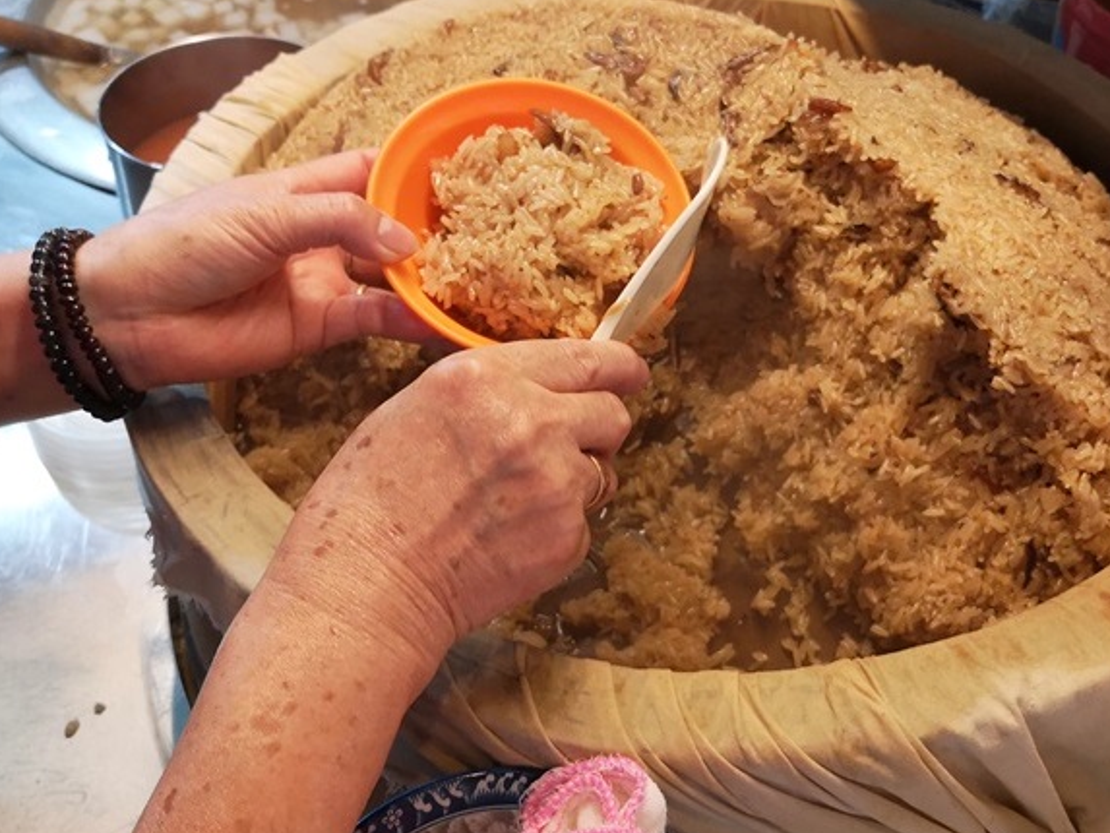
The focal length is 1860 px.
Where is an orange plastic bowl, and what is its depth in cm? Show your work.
Location: (469, 123)
Edges: (372, 204), (636, 123)
Apparent size = √((636 - 372)² + (204 - 123)²) = 276 px
Real size ≈ 11.5 cm
Depth = focal length · real size / apparent size = 1860 · 11.5 / 276 = 77.5 cm
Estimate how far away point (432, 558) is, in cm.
64.7
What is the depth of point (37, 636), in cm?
88.1
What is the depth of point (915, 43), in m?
0.884
